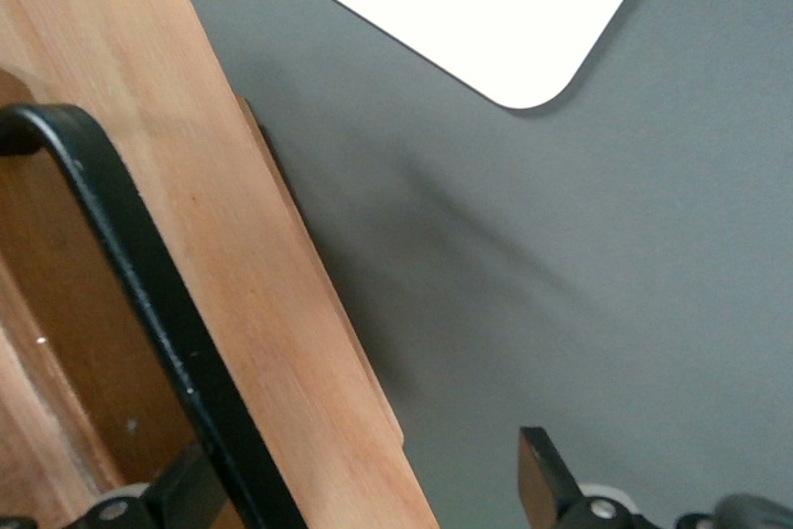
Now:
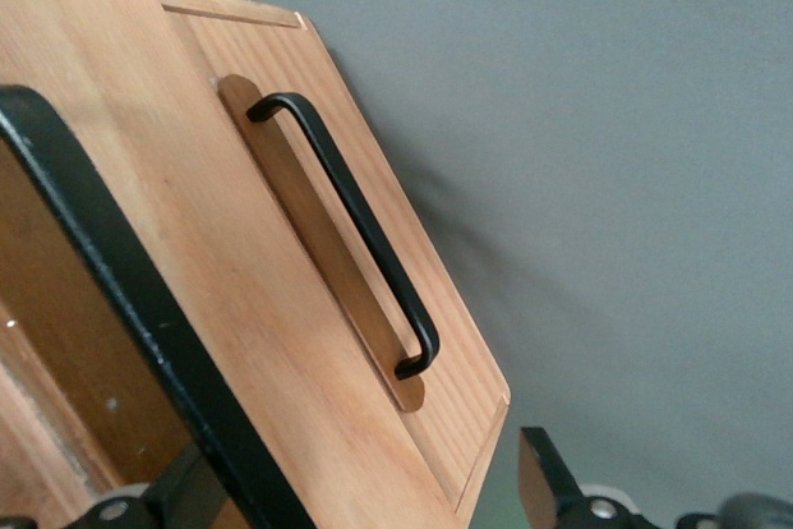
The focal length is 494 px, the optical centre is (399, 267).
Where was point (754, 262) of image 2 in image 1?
[597, 350]
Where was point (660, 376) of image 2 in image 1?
hidden
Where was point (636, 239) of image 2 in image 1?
[504, 320]
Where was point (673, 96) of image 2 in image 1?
[532, 205]
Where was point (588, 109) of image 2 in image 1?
[465, 206]
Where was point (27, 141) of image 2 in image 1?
moved
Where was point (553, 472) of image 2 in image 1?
on the gripper
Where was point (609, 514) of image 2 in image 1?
on the gripper
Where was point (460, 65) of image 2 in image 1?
[363, 156]
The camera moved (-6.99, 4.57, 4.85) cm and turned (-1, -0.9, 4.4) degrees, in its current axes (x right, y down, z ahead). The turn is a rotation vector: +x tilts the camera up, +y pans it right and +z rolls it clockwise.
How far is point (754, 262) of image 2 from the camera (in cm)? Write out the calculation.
Same point in image 1: (597, 350)
Lens distortion: small
Corrected for the turn = (597, 350) rotated by (1, 0.9, -4.4) degrees = (611, 326)
Shift in x = 611 − 754 = -143 px
Pixels from centre = 611 − 399 = 212 px
Depth = (focal length × move right − pixels from centre × move ahead) / shift = (494 × (-6.99) − 212 × 4.85) / (-143) = (-3453.06 − 1028.2) / (-143) = -4481.26 / (-143) = 31.3 cm
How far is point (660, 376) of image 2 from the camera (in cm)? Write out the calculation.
Same point in image 1: hidden, so can't triangulate
Estimated depth ≈ 35.6 cm
